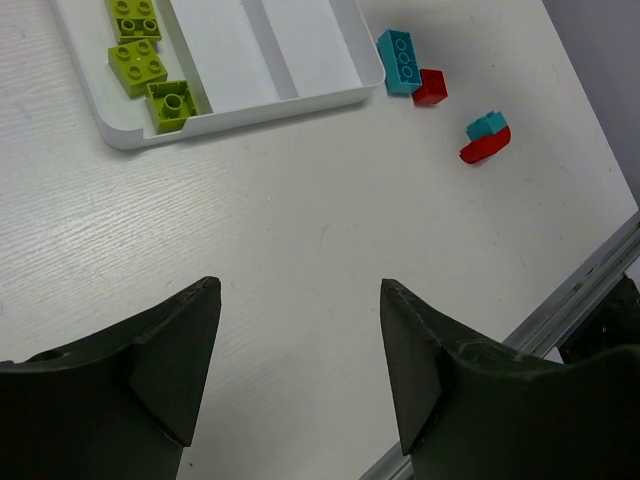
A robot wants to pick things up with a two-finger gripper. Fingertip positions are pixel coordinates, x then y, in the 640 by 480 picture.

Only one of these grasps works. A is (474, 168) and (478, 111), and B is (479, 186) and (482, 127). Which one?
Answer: A

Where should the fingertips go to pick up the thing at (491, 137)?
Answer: [[464, 116], [490, 162]]

